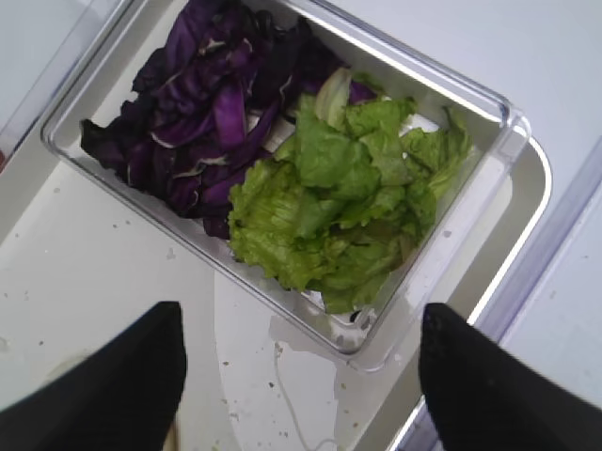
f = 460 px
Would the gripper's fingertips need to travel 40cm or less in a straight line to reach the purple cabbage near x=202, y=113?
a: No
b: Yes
b: Yes
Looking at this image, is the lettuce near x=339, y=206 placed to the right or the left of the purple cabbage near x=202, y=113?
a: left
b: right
b: right
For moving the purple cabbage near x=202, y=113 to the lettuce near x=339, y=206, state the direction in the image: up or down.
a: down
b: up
a: down
